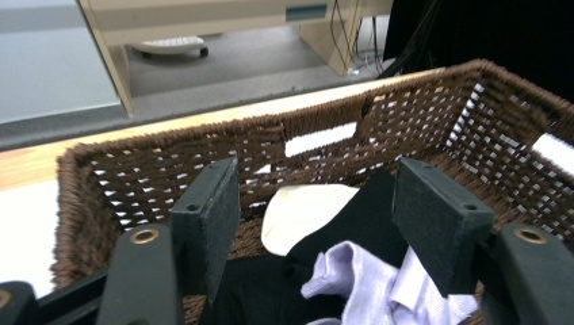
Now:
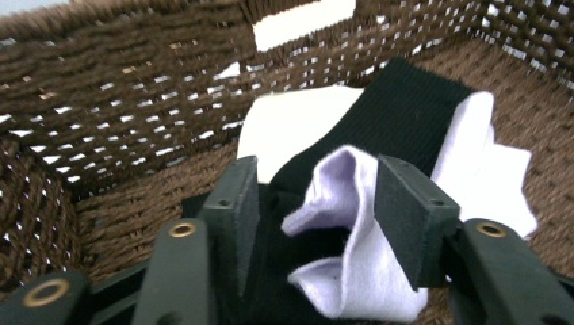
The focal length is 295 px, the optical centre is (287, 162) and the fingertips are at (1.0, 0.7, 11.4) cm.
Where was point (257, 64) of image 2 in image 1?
[283, 165]
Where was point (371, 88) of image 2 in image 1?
[363, 190]
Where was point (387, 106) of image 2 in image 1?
[375, 205]
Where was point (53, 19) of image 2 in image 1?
[168, 138]
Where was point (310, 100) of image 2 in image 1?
[318, 193]
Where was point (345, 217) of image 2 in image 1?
[344, 288]
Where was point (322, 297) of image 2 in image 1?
out of view
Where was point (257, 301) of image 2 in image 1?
out of view
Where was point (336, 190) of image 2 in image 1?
[338, 269]
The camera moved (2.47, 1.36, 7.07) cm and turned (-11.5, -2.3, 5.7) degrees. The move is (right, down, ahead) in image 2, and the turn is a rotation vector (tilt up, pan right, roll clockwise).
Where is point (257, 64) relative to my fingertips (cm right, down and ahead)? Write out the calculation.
Same point in image 1: (283, 165)
Lens distortion: small
With the camera's turn undone = (283, 165) rotated by (11.5, 2.3, -5.7) degrees = (292, 105)
Shift in y = 105 - 64 = 41 px
Pixels from centre = 105 - 162 = -57 px
Depth = (focal length * move down - pixels from centre * move ahead) / shift = (295 * 1.36 - (-57) * 7.07) / 41 = (401.2 - (-402.99)) / 41 = 804.19 / 41 = 19.6 cm
Right of the camera = (x - centre x) * depth / focal length = (257 - 287) * 19.6 / 295 = -2.0 cm
Down from the camera = (y - centre y) * depth / focal length = (64 - 162) * 19.6 / 295 = -6.5 cm
Offset = (right, down, depth) - fingertips = (-2.0, -6.5, 19.6) - (1.0, 0.7, 11.4) = (-3.0, -7.2, 8.2) cm
Between the fingers? no
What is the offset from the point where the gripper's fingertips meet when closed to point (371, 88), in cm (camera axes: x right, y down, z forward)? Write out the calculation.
Same point in image 1: (363, 190)
Lens distortion: small
With the camera's turn undone = (363, 190) rotated by (11.5, 2.3, -5.7) degrees = (376, 122)
Shift in y = 122 - 88 = 34 px
Pixels from centre = 122 - 162 = -40 px
Depth = (focal length * move down - pixels from centre * move ahead) / shift = (295 * 1.36 - (-40) * 7.07) / 34 = (401.2 - (-282.8)) / 34 = 684 / 34 = 20.1 cm
Right of the camera = (x - centre x) * depth / focal length = (371 - 287) * 20.1 / 295 = 5.7 cm
Down from the camera = (y - centre y) * depth / focal length = (88 - 162) * 20.1 / 295 = -5.0 cm
Offset = (right, down, depth) - fingertips = (5.7, -5.0, 20.1) - (1.0, 0.7, 11.4) = (4.7, -5.7, 8.7) cm
Between the fingers? no
